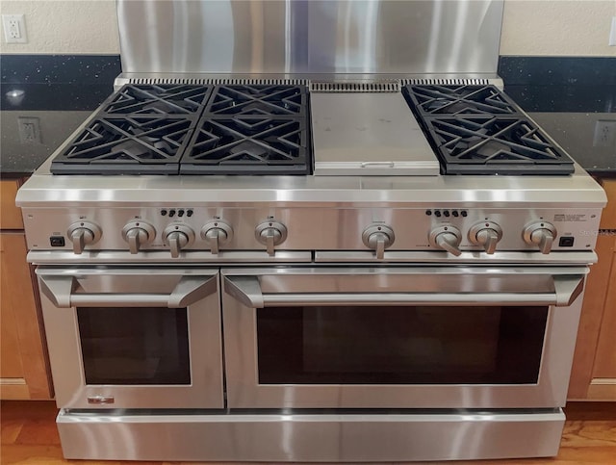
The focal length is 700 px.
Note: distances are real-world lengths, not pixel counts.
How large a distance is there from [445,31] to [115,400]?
1372 millimetres

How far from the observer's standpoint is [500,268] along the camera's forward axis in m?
1.53

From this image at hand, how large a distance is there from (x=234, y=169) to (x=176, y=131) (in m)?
0.28

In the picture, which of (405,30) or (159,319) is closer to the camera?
(159,319)

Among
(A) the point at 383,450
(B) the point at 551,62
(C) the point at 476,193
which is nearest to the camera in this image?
(C) the point at 476,193

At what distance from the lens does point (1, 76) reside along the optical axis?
212 centimetres

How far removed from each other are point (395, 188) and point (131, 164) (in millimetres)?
563

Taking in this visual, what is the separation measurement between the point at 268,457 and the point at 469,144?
3.01ft

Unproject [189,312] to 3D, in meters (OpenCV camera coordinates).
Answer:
(-0.27, 0.18, 1.57)

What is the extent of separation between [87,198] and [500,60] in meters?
1.32

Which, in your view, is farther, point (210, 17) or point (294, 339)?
point (210, 17)

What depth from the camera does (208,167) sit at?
1481 millimetres

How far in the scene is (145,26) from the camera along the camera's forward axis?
2045 millimetres

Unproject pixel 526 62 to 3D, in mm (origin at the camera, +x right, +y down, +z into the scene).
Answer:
(665, -517, 2113)

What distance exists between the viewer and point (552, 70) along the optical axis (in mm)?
2123

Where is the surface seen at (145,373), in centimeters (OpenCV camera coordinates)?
(-39, 33, 166)

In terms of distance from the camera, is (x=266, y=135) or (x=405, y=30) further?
(x=405, y=30)

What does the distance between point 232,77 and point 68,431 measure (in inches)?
42.7

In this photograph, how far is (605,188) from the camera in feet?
5.28

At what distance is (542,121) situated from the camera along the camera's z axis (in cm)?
190

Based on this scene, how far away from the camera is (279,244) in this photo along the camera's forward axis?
1487mm

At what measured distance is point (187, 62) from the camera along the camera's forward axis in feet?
6.81

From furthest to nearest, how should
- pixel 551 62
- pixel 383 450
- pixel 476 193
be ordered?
pixel 551 62 → pixel 383 450 → pixel 476 193
